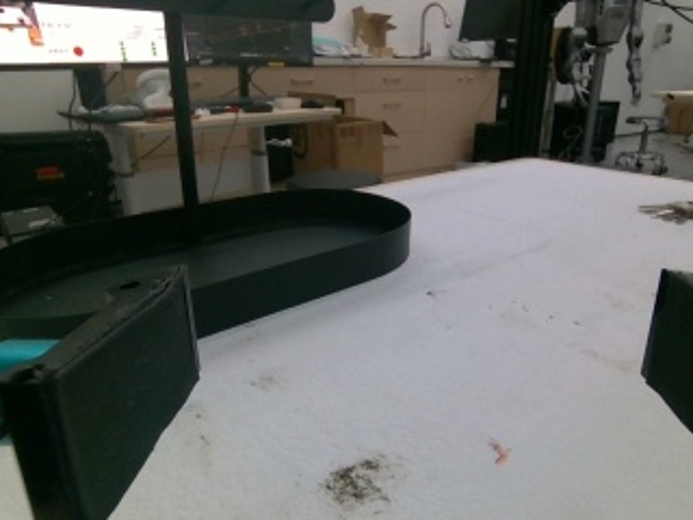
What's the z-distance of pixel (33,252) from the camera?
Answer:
0.328 m
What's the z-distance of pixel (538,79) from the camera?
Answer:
1.441 m
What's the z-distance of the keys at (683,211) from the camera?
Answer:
0.463 m
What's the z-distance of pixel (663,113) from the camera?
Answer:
4.005 m
